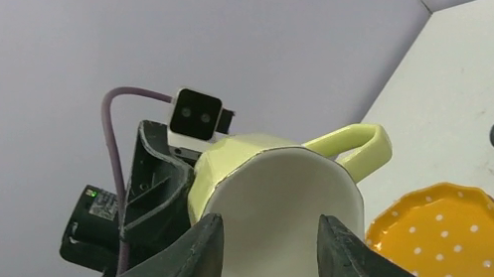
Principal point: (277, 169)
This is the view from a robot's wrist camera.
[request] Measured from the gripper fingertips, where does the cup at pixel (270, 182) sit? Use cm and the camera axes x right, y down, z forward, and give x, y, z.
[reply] (0.0, -1.2, 4.5)
